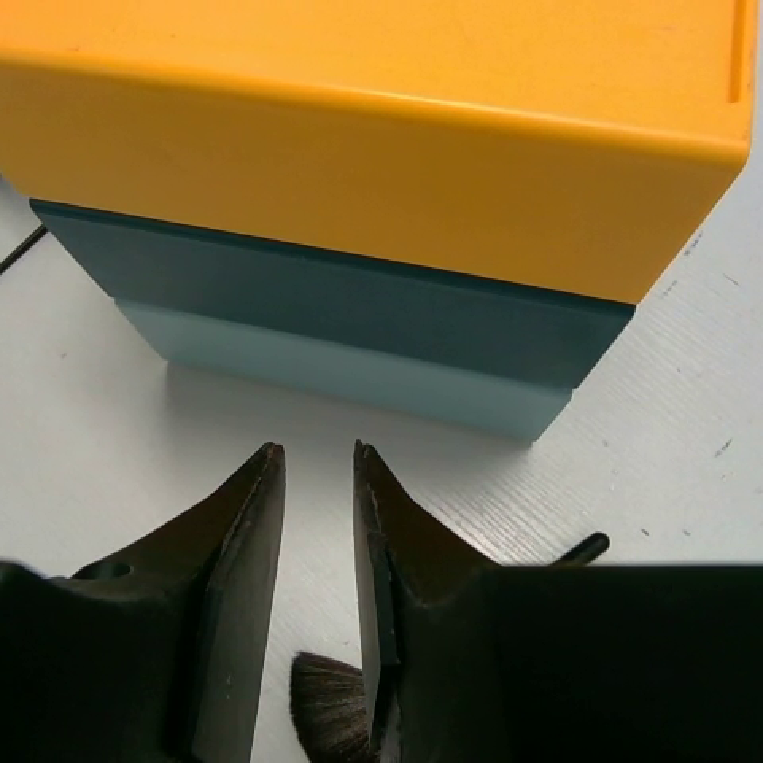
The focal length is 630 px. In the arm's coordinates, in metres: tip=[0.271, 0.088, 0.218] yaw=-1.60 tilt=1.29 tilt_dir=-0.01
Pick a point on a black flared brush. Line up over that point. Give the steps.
Black flared brush: pixel (328, 701)
Spot straight below the gripper: (353, 568)
Error right in the picture ≈ -0.012 m
Error up in the picture ≈ -0.066 m
Picture right, in the arm's axes = (cos(yaw), sin(yaw)) = (cos(-1.60), sin(-1.60)) = (-0.029, -1.000)
Picture up, in the arm's axes = (-sin(yaw), cos(yaw)) = (1.000, -0.029)
Move = error right · picture right + error up · picture up = -0.012 · (-0.029, -1.000) + (-0.066) · (1.000, -0.029) = (-0.066, 0.014) m
New position = tip + move = (0.271, 0.088) + (-0.066, 0.014) = (0.205, 0.102) m
Length of the move = √((-0.066)² + 0.014²) = 0.067 m
Lined up already (within 0.02 m)? 0.067 ≥ 0.02, so no
